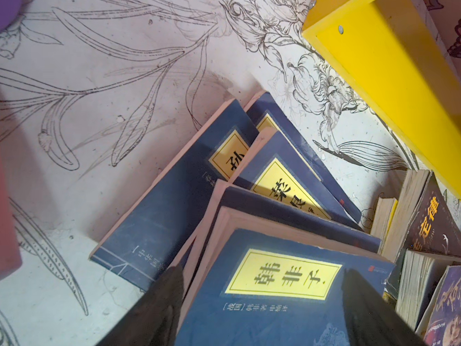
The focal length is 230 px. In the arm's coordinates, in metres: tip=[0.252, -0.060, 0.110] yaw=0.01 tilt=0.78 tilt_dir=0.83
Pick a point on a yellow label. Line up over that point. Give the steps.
Yellow label: at (271, 274)
Going straight down, the gripper lands at: (219, 255)
Offset right in the image ≈ 0.037 m
Offset up in the image ≈ -0.018 m
Image right, in the arm's axes = (cos(yaw), sin(yaw)) = (cos(0.01), sin(0.01)) = (1.000, 0.010)
Image up, in the arm's axes = (-sin(yaw), cos(yaw)) = (-0.010, 1.000)
Move = offset right × image right + offset up × image up = 0.037 × (1.000, 0.010) + (-0.018) × (-0.010, 1.000) = (0.037, -0.018) m
Target = tip + move = (0.252, -0.060) + (0.037, -0.018) = (0.289, -0.078) m
Length of the move = √(0.037² + (-0.018)²) = 0.041 m
Lined up before the move (within 0.02 m)? 0.041 ≥ 0.02, so no
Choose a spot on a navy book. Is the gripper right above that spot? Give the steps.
Navy book: at (266, 310)
Going straight down, the gripper lands at: (219, 255)
Offset right in the image ≈ 0.040 m
Offset up in the image ≈ -0.044 m
Image right, in the arm's axes = (cos(yaw), sin(yaw)) = (cos(0.01), sin(0.01)) = (1.000, 0.010)
Image up, in the arm's axes = (-sin(yaw), cos(yaw)) = (-0.010, 1.000)
Move = offset right × image right + offset up × image up = 0.040 × (1.000, 0.010) + (-0.044) × (-0.010, 1.000) = (0.040, -0.044) m
Target = tip + move = (0.252, -0.060) + (0.040, -0.044) = (0.292, -0.104) m
Length of the move = √(0.040² + (-0.044)²) = 0.059 m
Lined up (within 0.02 m)? 0.059 ≥ 0.02, so no
